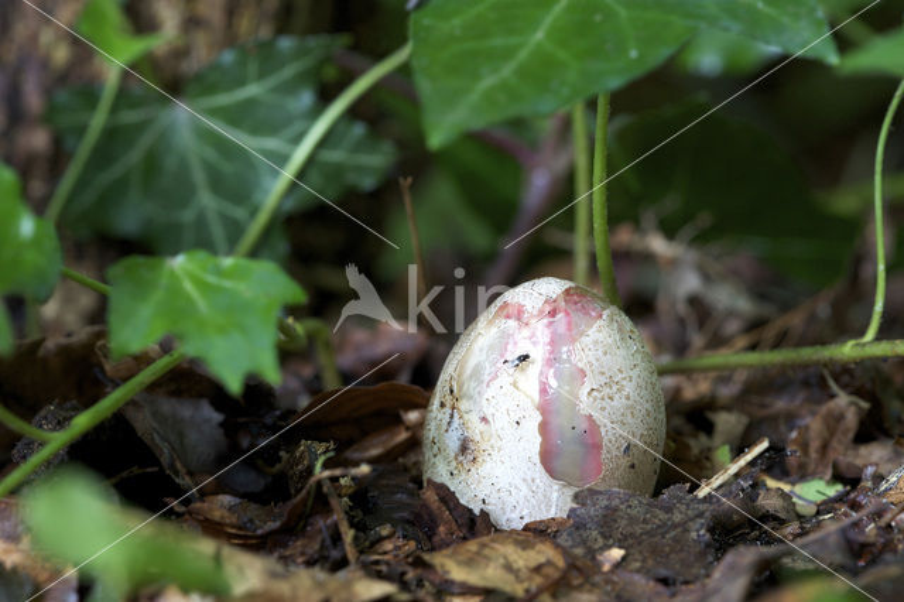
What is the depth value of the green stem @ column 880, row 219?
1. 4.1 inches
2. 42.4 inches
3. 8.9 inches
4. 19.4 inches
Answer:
3
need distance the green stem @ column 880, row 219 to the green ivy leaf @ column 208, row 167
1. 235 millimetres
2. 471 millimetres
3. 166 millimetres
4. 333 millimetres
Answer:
3
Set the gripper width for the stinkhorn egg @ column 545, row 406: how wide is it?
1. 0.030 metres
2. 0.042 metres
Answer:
2
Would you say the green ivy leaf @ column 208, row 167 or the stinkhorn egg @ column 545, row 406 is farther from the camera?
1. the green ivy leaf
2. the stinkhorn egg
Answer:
1
